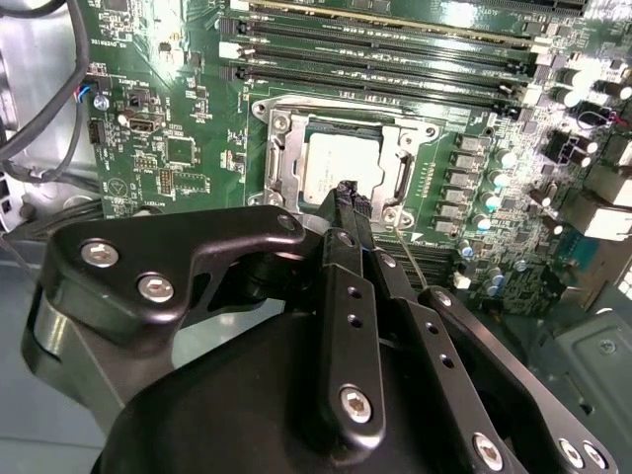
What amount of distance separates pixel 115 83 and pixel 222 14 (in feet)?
0.230

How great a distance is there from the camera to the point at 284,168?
22.2 cm

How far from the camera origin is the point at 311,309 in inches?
3.76

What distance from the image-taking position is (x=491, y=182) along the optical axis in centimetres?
22.3

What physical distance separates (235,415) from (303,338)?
0.025m

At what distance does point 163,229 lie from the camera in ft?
0.282

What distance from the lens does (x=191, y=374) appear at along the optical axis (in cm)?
6.5

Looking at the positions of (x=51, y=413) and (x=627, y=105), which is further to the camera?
(x=51, y=413)

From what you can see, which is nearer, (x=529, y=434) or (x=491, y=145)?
(x=529, y=434)

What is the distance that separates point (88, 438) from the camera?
0.299 m

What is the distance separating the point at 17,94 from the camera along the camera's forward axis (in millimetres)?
226

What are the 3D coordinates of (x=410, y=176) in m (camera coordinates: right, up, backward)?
(0.054, 0.033, -0.220)

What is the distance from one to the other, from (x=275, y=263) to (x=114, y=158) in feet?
0.562

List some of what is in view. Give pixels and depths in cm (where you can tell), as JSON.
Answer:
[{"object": "thin wire locking lever", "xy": [413, 261]}, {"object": "cpu cover", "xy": [281, 163], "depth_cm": 22.1}]

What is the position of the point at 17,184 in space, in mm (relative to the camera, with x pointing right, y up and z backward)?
(-195, 33, -253)

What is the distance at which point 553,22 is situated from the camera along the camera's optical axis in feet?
0.615

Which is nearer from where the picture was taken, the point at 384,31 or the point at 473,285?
the point at 384,31

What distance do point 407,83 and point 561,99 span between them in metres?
0.080
